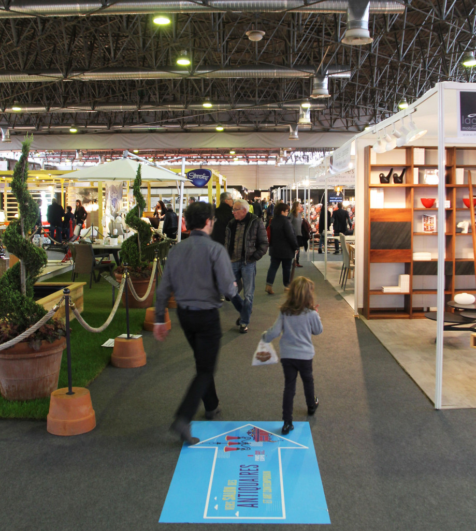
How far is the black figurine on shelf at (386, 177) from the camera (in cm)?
683.6
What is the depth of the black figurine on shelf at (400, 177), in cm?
677.7
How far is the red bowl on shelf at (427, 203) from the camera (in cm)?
666.8
